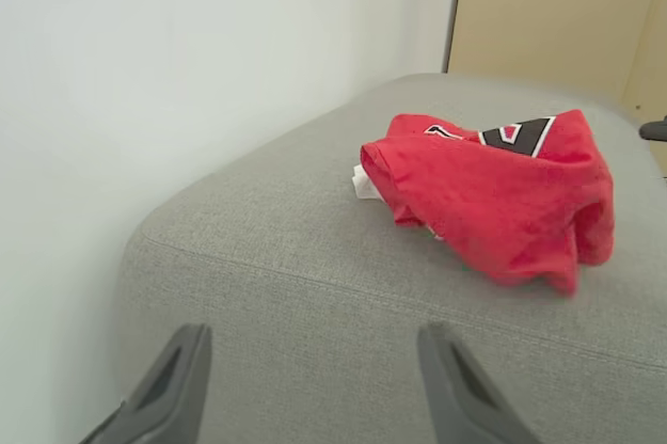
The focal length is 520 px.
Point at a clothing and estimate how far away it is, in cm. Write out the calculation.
Location: (503, 187)
Opposite edges: (390, 206), (612, 201)
Size in pixels = √((612 - 390)² + (206 - 201)²) = 222 px
Actual size ≈ 15.5 cm
Depth = focal length × actual size / size in pixels = 520 × 15.5 / 222 = 36.3 cm
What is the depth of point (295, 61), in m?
0.793
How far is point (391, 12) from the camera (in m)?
1.113
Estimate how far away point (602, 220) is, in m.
0.350
